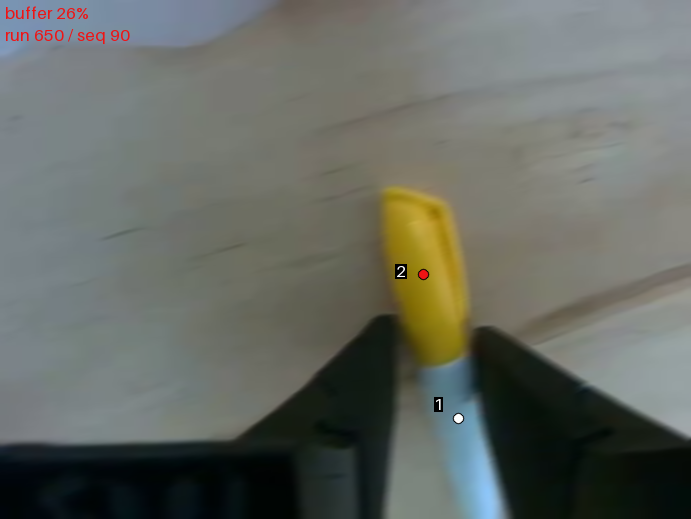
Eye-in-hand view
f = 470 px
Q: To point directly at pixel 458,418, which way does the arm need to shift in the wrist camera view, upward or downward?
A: Down.
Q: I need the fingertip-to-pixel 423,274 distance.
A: 1.0 in.
